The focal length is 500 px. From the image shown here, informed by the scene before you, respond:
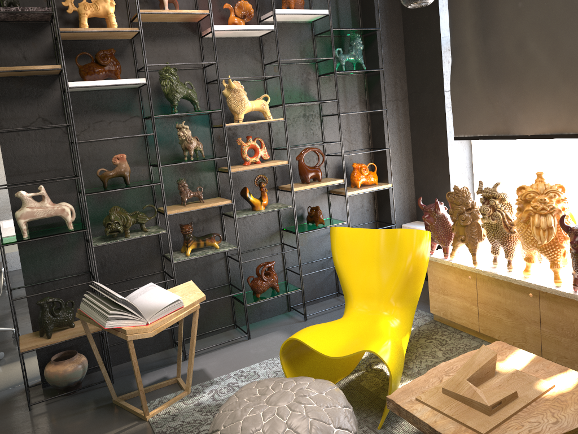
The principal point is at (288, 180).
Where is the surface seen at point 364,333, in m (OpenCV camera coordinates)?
(0.43, 0.86, 2.83)

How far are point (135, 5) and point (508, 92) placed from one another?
2626mm

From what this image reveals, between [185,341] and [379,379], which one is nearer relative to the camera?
[379,379]

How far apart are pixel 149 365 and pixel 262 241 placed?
1.24 m

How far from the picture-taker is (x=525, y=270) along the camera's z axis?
299 centimetres

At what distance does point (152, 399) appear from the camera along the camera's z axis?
3076mm

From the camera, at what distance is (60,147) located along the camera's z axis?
10.9 ft

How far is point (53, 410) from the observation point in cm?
306

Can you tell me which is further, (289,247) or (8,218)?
(289,247)

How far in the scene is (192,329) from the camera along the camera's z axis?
305 cm

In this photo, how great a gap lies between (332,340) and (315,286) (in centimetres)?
157

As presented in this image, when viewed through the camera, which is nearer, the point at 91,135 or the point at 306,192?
the point at 91,135

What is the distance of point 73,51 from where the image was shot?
10.9ft

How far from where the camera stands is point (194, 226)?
3.79 metres

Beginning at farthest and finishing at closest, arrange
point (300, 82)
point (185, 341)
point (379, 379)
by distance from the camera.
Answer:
point (300, 82)
point (185, 341)
point (379, 379)

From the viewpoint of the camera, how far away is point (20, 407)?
10.3 feet

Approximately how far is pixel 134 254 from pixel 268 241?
42.6 inches

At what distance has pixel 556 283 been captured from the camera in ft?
9.18

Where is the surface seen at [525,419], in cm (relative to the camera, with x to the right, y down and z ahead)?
(97, 97, 204)

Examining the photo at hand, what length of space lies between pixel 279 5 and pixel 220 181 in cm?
149

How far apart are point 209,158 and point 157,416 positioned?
1664 mm

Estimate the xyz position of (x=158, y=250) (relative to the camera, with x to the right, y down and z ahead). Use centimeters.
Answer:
(-96, 51, 367)

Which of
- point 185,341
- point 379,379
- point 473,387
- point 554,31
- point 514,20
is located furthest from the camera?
point 185,341
